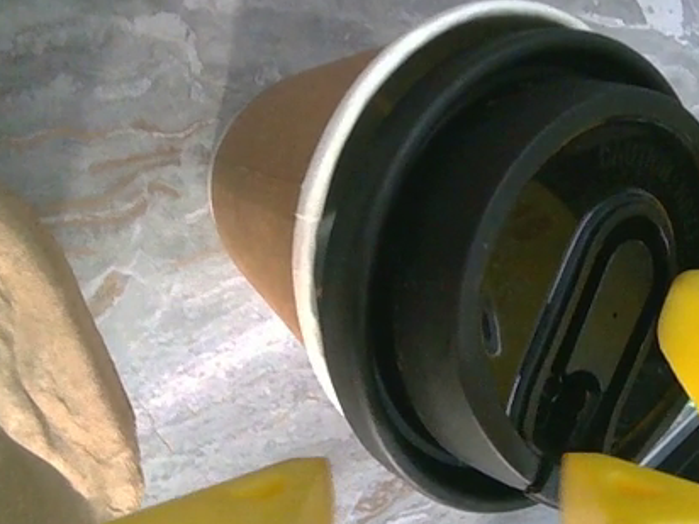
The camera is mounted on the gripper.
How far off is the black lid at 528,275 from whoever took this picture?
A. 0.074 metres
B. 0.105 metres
B
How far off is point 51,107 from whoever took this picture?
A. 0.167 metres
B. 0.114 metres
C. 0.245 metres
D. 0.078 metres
A
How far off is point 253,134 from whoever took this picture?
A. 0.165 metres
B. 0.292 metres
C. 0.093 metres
A
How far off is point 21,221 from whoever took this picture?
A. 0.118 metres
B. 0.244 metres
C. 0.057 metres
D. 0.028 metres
A
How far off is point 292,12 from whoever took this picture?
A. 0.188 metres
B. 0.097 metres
A
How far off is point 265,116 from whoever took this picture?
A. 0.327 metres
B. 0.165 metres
B
